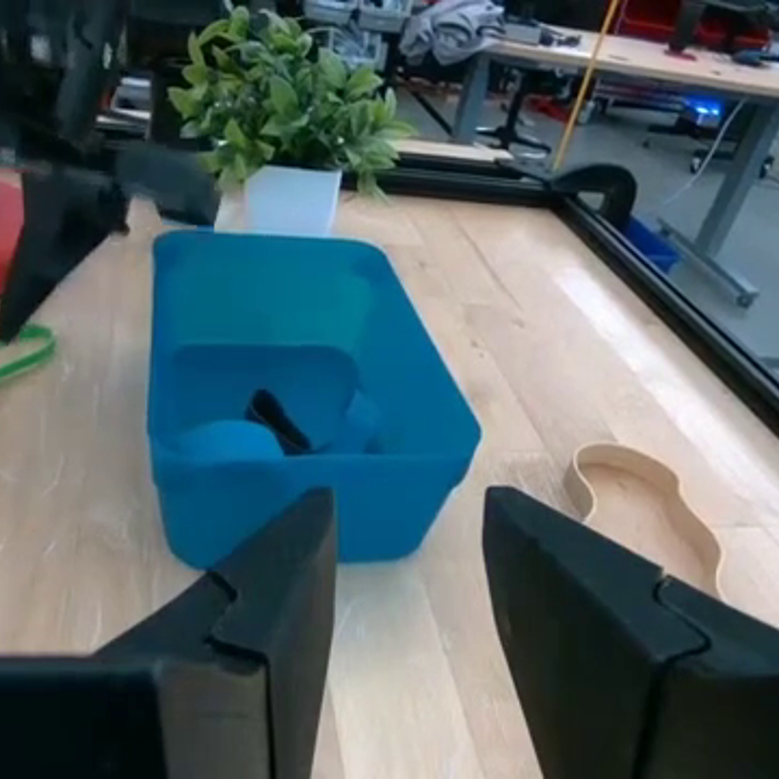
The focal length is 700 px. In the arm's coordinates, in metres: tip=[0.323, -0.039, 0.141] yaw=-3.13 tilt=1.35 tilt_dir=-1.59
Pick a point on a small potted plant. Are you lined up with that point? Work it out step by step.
Small potted plant: at (295, 117)
Going straight down, the gripper lands: below the image
Offset right in the image ≈ -0.035 m
Offset up in the image ≈ 0.384 m
Image right, in the arm's axes = (cos(yaw), sin(yaw)) = (cos(-3.13), sin(-3.13)) = (-1.000, -0.012)
Image up, in the arm's axes = (-sin(yaw), cos(yaw)) = (0.012, -1.000)
Move = offset right · image right + offset up · image up = -0.035 · (-1.000, -0.012) + 0.384 · (0.012, -1.000) = (0.040, -0.384) m
Goal = tip + move = (0.323, -0.039) + (0.040, -0.384) = (0.363, -0.423) m
Length of the move = √(0.040² + (-0.384)²) = 0.386 m
Lined up (within 0.02 m)? 0.386 ≥ 0.02, so no
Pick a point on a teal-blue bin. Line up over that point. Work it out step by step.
Teal-blue bin: at (284, 314)
Going straight down, the gripper lands: below the image
Offset right in the image ≈ -0.028 m
Offset up in the image ≈ 0.289 m
Image right, in the arm's axes = (cos(yaw), sin(yaw)) = (cos(-3.13), sin(-3.13)) = (-1.000, -0.012)
Image up, in the arm's axes = (-sin(yaw), cos(yaw)) = (0.012, -1.000)
Move = offset right · image right + offset up · image up = -0.028 · (-1.000, -0.012) + 0.289 · (0.012, -1.000) = (0.031, -0.289) m
Goal = tip + move = (0.323, -0.039) + (0.031, -0.289) = (0.354, -0.328) m
Length of the move = √(0.031² + (-0.289)²) = 0.291 m
Already lined up (within 0.02 m)? 0.291 ≥ 0.02, so no
